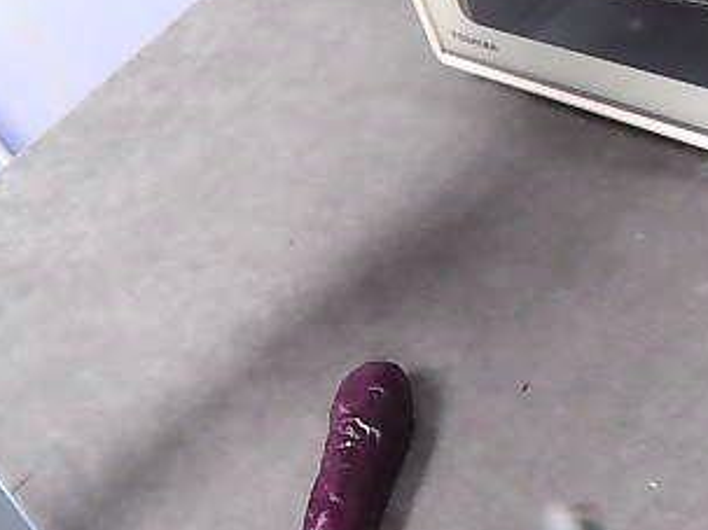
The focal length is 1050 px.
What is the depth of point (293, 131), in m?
0.800
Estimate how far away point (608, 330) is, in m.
0.571
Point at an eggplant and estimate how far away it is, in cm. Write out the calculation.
Pixel: (370, 435)
Opposite edges: (309, 506), (378, 522)
Span in the image = sqrt((378 - 309)^2 + (522 - 506)^2) = 71 px
Physical span ≈ 3.6 cm
Distance from the camera = focal length * physical span / span in the image = 1050 * 3.6 / 71 = 53.2 cm
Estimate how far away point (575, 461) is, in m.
0.533
